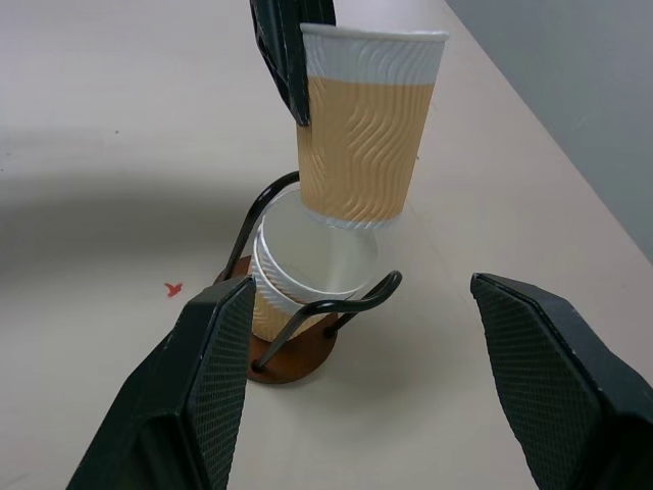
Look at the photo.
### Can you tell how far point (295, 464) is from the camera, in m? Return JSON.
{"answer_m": 0.266}

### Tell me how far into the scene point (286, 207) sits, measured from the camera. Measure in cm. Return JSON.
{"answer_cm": 22.6}

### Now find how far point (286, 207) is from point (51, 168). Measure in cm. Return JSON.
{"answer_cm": 21.5}

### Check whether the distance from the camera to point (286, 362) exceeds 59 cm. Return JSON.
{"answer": false}

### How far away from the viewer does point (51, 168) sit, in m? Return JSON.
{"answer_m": 0.314}

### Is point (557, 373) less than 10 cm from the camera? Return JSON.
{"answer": true}

